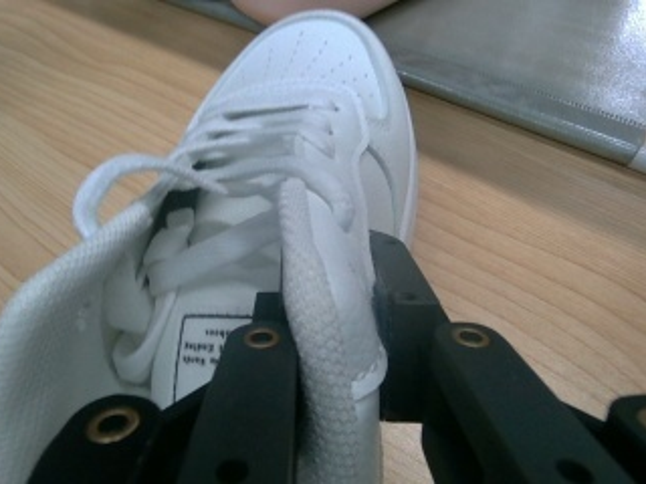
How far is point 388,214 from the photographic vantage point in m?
0.141

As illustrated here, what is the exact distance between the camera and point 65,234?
0.693ft

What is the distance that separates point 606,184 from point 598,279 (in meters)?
0.055

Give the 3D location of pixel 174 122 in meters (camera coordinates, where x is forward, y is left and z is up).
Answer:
(0.252, 0.087, 0.070)

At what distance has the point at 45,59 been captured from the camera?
291 mm

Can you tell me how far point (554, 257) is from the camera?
197 mm

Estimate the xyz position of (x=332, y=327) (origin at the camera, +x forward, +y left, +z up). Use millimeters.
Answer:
(75, -1, -15)

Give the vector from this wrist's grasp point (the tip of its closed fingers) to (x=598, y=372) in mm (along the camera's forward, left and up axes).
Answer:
(57, -101, -41)

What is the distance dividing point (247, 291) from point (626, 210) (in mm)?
189

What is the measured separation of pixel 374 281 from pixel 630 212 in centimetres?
17.7

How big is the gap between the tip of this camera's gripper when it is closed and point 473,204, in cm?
12.4

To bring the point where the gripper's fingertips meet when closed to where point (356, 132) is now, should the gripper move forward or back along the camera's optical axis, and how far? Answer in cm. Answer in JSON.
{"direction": "forward", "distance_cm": 3.2}

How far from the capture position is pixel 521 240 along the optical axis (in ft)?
0.661

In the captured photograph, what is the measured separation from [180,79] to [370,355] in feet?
0.822

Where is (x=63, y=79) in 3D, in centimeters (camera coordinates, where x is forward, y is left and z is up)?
(27.8, 17.1, 10.7)

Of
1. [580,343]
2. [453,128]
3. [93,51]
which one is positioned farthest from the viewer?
[93,51]

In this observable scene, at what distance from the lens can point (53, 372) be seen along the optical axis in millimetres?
79

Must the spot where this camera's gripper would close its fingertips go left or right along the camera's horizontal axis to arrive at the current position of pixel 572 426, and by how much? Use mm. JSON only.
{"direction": "right", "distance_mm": 27}

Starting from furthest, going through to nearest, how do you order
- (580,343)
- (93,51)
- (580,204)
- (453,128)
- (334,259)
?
(93,51) → (453,128) → (580,204) → (580,343) → (334,259)

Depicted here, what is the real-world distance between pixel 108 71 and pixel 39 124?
0.057 meters

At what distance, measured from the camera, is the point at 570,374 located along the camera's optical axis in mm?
170

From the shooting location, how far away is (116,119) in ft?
0.837

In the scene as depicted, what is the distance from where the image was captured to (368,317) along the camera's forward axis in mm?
81

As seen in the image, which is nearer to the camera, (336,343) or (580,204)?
(336,343)

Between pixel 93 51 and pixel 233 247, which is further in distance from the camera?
pixel 93 51

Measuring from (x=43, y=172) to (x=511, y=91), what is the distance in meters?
0.265
